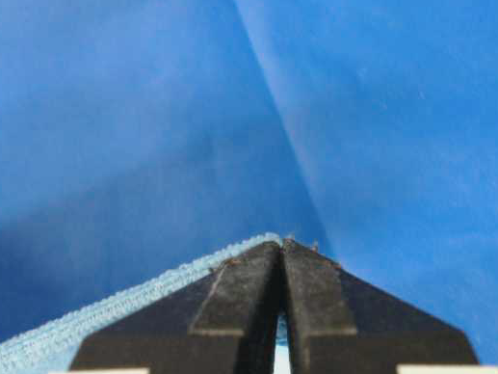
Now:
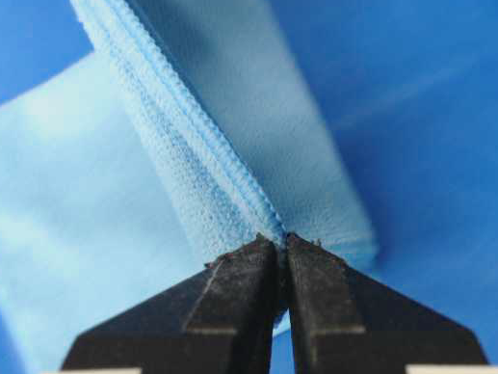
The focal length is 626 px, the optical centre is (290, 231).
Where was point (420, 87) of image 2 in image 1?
out of view
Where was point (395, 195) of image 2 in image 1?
out of view
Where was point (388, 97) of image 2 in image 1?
out of view
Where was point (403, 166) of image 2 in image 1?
out of view
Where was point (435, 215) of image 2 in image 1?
out of view
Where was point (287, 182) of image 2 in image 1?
out of view
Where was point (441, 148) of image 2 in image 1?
out of view
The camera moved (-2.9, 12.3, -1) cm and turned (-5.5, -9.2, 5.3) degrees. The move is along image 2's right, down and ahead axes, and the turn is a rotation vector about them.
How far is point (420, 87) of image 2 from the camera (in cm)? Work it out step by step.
Same point in image 1: out of view, so can't triangulate
Depth ~ 25.2 cm
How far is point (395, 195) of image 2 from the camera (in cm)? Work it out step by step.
Same point in image 1: out of view, so can't triangulate
Depth ~ 25.0 cm
